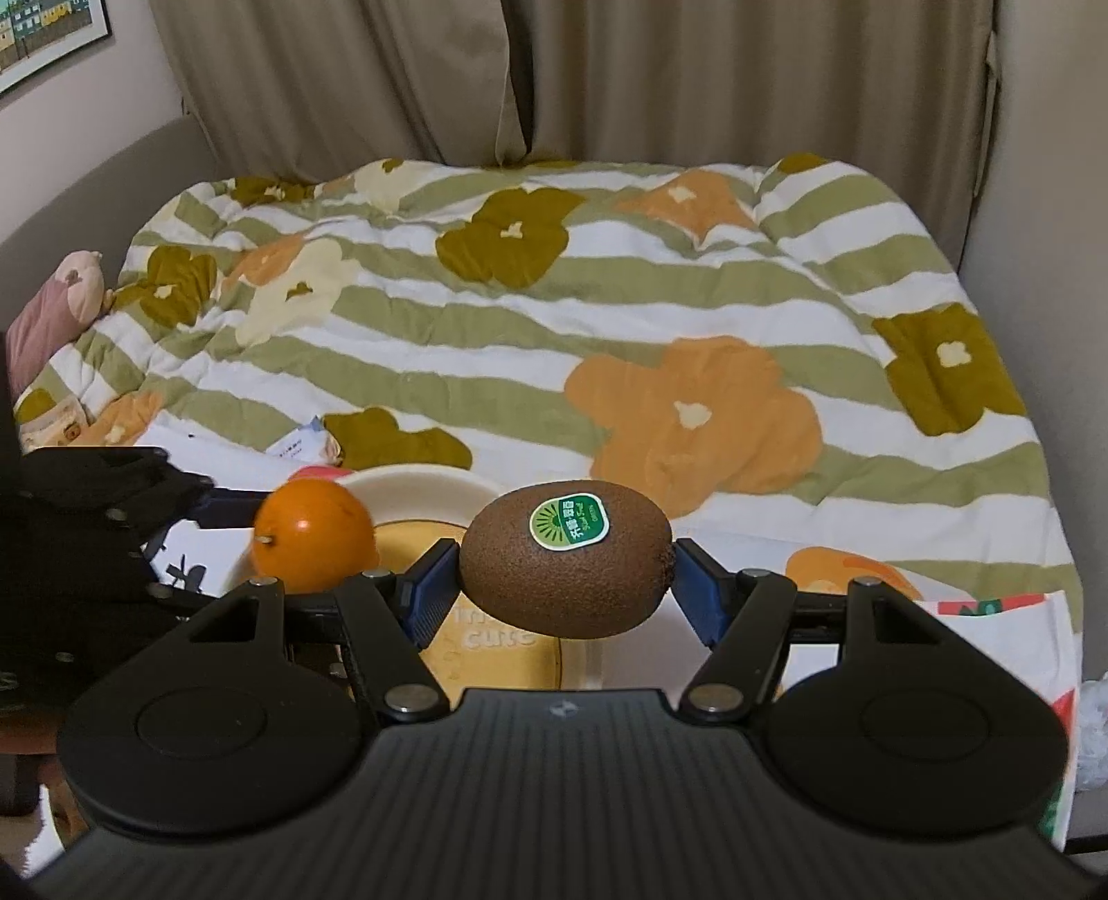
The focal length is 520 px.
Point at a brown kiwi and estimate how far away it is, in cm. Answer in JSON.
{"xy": [597, 588], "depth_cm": 11.5}
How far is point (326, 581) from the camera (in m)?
0.183
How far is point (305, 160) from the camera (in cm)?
123.4
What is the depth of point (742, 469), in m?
0.485
